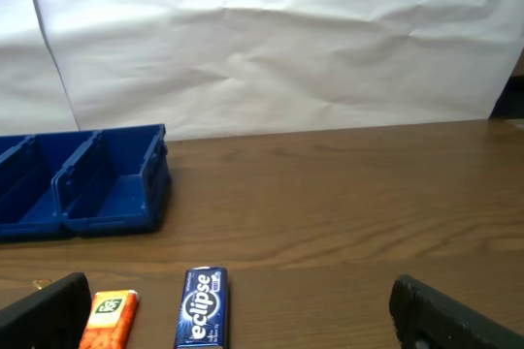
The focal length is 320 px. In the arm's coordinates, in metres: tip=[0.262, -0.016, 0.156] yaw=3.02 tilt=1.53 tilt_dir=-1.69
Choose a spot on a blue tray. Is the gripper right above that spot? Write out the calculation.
Blue tray: pixel (23, 184)
Spot straight below the gripper: below the picture
Error right in the picture ≈ -0.310 m
Error up in the picture ≈ 0.285 m
Picture right, in the arm's axes = (cos(yaw), sin(yaw)) = (cos(3.02), sin(3.02)) = (-0.993, 0.121)
Picture up, in the arm's axes = (-sin(yaw), cos(yaw)) = (-0.121, -0.993)
Move = error right × picture right + error up × picture up = -0.310 × (-0.993, 0.121) + 0.285 × (-0.121, -0.993) = (0.273, -0.321) m
Target = tip + move = (0.262, -0.016) + (0.273, -0.321) = (0.535, -0.337) m
Distance to move = √(0.273² + (-0.321)²) = 0.421 m
Lined up (within 0.02 m)? 0.421 ≥ 0.02, so no
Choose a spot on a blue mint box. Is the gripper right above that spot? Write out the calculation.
Blue mint box: pixel (202, 323)
Spot straight below the gripper: below the picture
Error right in the picture ≈ -0.044 m
Error up in the picture ≈ 0.084 m
Picture right, in the arm's axes = (cos(yaw), sin(yaw)) = (cos(3.02), sin(3.02)) = (-0.993, 0.121)
Picture up, in the arm's axes = (-sin(yaw), cos(yaw)) = (-0.121, -0.993)
Move = error right × picture right + error up × picture up = -0.044 × (-0.993, 0.121) + 0.084 × (-0.121, -0.993) = (0.034, -0.089) m
Target = tip + move = (0.262, -0.016) + (0.034, -0.089) = (0.296, -0.105) m
Distance to move = √(0.034² + (-0.089)²) = 0.095 m
Lined up (within 0.02 m)? 0.095 ≥ 0.02, so no
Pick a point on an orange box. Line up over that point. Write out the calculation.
Orange box: pixel (114, 304)
Spot straight below the gripper: below the picture
Error right in the picture ≈ -0.125 m
Error up in the picture ≈ 0.108 m
Picture right, in the arm's axes = (cos(yaw), sin(yaw)) = (cos(3.02), sin(3.02)) = (-0.993, 0.121)
Picture up, in the arm's axes = (-sin(yaw), cos(yaw)) = (-0.121, -0.993)
Move = error right × picture right + error up × picture up = -0.125 × (-0.993, 0.121) + 0.108 × (-0.121, -0.993) = (0.111, -0.122) m
Target = tip + move = (0.262, -0.016) + (0.111, -0.122) = (0.373, -0.138) m
Distance to move = √(0.111² + (-0.122)²) = 0.165 m
Lined up to begin with (within 0.02 m)? 0.165 ≥ 0.02, so no
